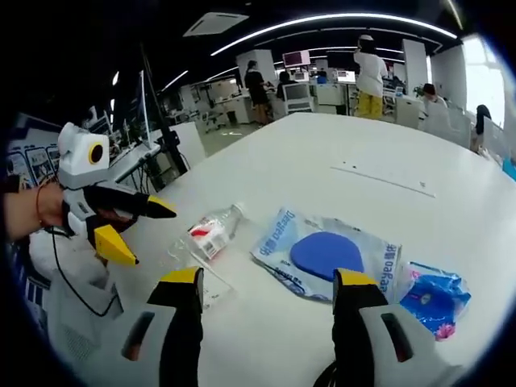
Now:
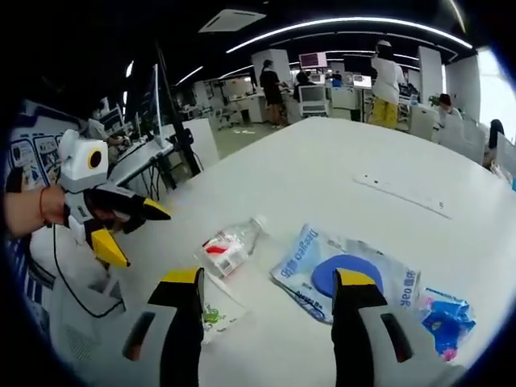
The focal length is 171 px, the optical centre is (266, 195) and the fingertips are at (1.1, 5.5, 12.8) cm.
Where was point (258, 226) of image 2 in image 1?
[238, 211]
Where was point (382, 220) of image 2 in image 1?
[360, 200]
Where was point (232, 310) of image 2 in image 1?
[213, 283]
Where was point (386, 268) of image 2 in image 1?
[364, 244]
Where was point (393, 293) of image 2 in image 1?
[373, 268]
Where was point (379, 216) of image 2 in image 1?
[356, 197]
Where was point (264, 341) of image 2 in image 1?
[247, 317]
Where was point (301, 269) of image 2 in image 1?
[280, 248]
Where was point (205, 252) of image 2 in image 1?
[190, 236]
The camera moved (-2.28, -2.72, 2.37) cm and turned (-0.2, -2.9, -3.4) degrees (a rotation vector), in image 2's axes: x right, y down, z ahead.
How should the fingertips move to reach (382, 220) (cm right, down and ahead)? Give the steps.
In image 1: (360, 200)
Lens distortion: too large to triangulate
Depth ≈ 27.3 cm
Right of the camera ≈ 22.6 cm
Down from the camera ≈ 4.8 cm
Offset = (right, down, depth) − fingertips = (22.6, 4.8, 27.3) − (1.1, 5.5, 12.8) = (21.5, -0.7, 14.5) cm
Between the fingers? no
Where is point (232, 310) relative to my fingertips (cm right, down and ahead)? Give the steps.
In image 1: (213, 283)
Lens distortion: too large to triangulate
Depth ≈ 15.9 cm
Right of the camera ≈ -3.8 cm
Down from the camera ≈ 13.0 cm
Offset = (right, down, depth) − fingertips = (-3.8, 13.0, 15.9) − (1.1, 5.5, 12.8) = (-4.9, 7.5, 3.1) cm
Between the fingers? no
